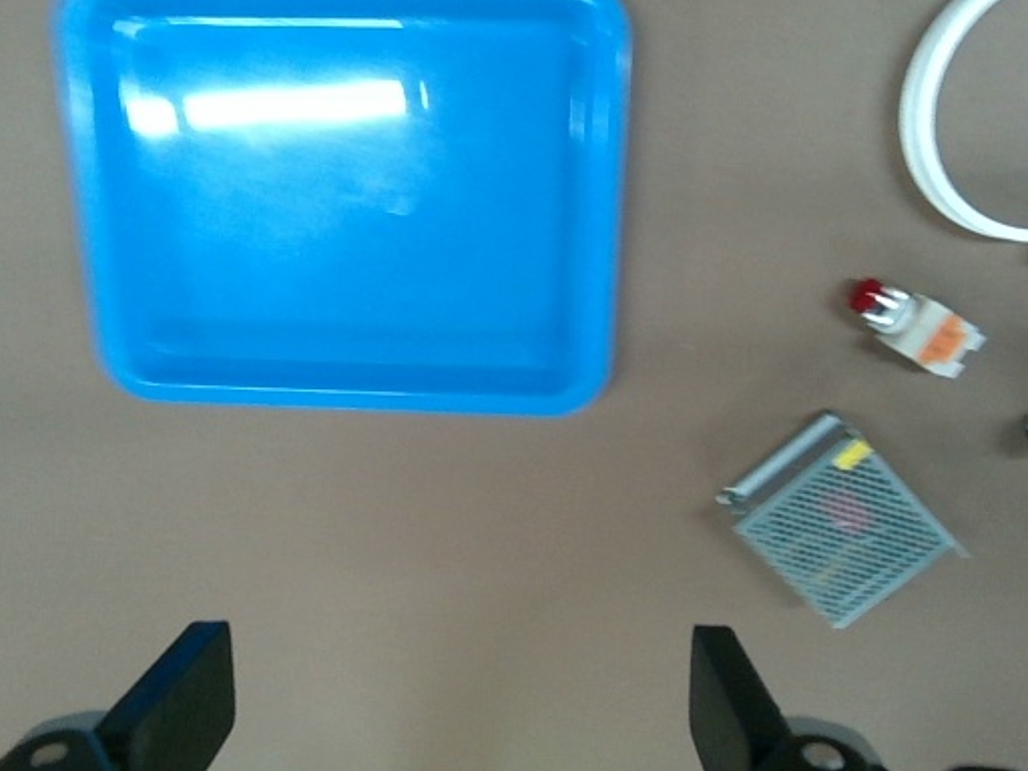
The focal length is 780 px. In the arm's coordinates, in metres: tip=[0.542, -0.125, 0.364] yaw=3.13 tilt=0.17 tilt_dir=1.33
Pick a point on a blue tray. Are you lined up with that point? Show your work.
Blue tray: pixel (350, 169)
Where the gripper would land: (516, 327)
Error right in the picture: about -0.104 m
Error up in the picture: about 0.105 m
Picture right, in the arm's axes = (cos(yaw), sin(yaw)) = (cos(3.13), sin(3.13)) = (-1.000, 0.012)
Picture up, in the arm's axes = (-sin(yaw), cos(yaw)) = (-0.012, -1.000)
Move = error right * picture right + error up * picture up = -0.104 * (-1.000, 0.012) + 0.105 * (-0.012, -1.000) = (0.103, -0.106) m
New position = tip + move = (0.542, -0.125) + (0.103, -0.106) = (0.645, -0.231) m
Length of the move = sqrt(0.103^2 + (-0.106)^2) = 0.148 m
Lined up (within 0.02 m)? 0.148 >= 0.02, so no
